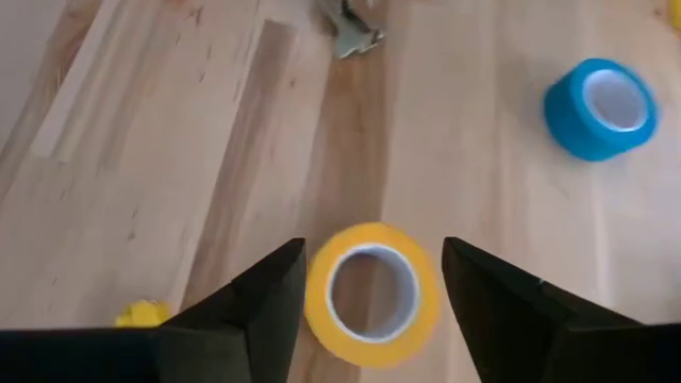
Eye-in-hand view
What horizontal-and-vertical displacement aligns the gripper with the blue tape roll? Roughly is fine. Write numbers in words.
six inches to the right; one inch up
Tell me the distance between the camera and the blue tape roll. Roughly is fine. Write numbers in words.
eight inches
